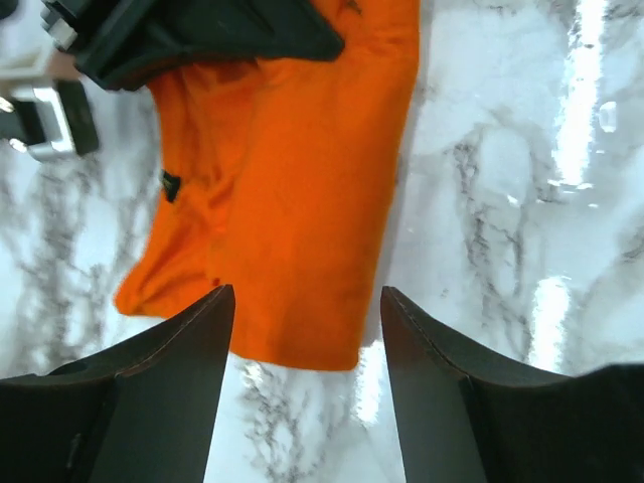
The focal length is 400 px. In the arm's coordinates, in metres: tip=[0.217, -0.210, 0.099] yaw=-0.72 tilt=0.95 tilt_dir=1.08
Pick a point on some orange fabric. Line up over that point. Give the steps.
Orange fabric: pixel (280, 146)
Spot straight below the gripper: (339, 288)
Offset right in the image ≈ -0.029 m
Offset up in the image ≈ 0.071 m
Image right, in the arm's axes = (cos(yaw), sin(yaw)) = (cos(-0.72), sin(-0.72)) = (0.752, -0.659)
Image up, in the arm's axes = (-sin(yaw), cos(yaw)) = (0.659, 0.752)
Move = offset right * image right + offset up * image up = -0.029 * (0.752, -0.659) + 0.071 * (0.659, 0.752) = (0.025, 0.073) m
Goal = tip + move = (0.217, -0.210) + (0.025, 0.073) = (0.242, -0.137) m
Length of the move = sqrt(0.025^2 + 0.073^2) = 0.077 m
Lined up before the move (within 0.02 m)? 0.077 >= 0.02, so no
